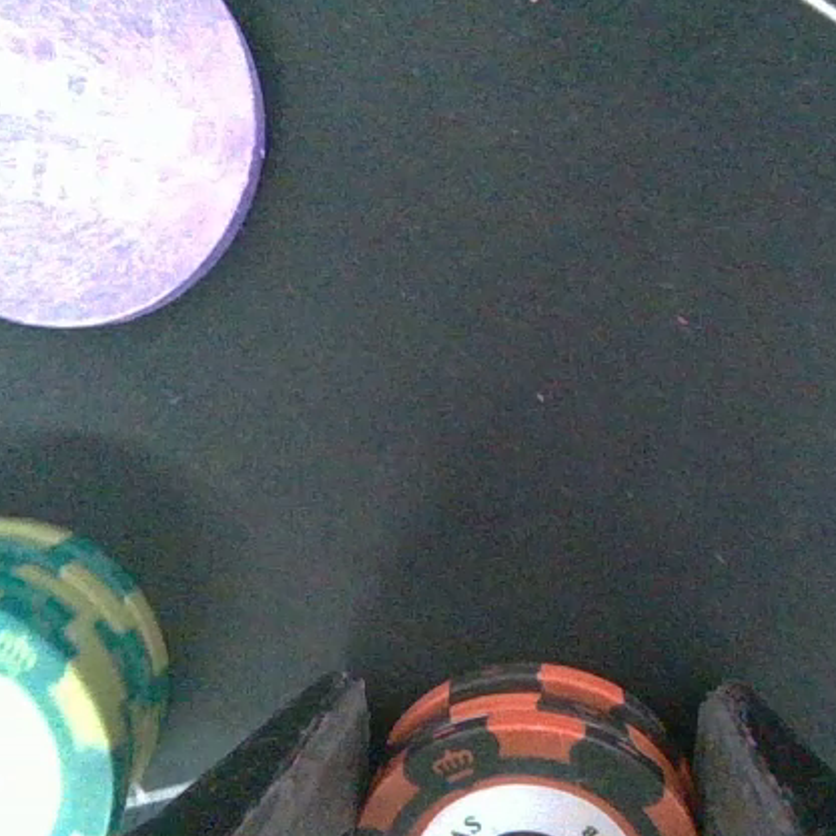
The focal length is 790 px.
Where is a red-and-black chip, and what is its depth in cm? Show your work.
Pixel: (530, 796)
Opposite edges: (367, 794), (690, 794)
Span in pixels = 690 - 367 = 323 px
Physical span ~ 3.5 cm
Distance = focal length * physical span / span in pixels = 790 * 3.5 / 323 = 8.6 cm
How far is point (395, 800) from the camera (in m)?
0.083
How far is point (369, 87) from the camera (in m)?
0.088
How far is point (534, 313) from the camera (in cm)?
9.1
